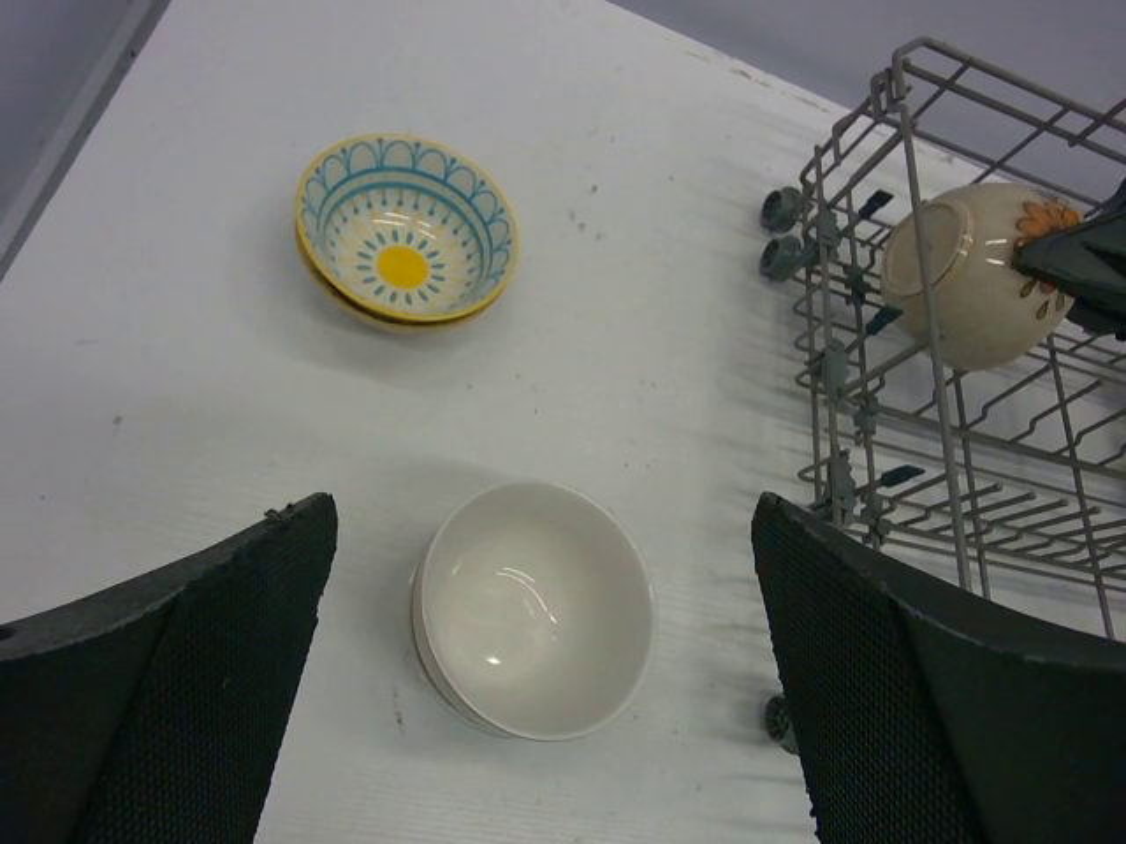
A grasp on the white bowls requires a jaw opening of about 113 mm.
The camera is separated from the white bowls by 367 mm.
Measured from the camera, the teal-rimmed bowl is 421 mm away.
